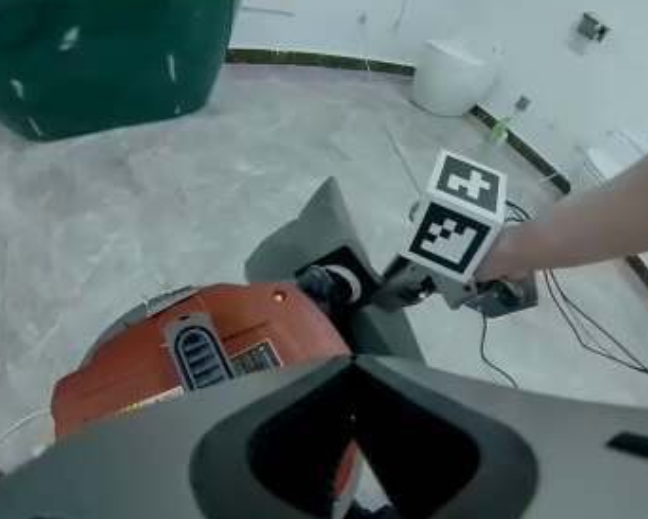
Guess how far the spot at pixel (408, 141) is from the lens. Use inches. 54.7 in
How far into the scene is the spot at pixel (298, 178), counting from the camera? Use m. 1.010 m
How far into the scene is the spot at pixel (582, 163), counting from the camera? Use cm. 98.4 cm
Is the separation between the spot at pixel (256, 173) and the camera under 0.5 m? No
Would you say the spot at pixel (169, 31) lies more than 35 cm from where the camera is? Yes
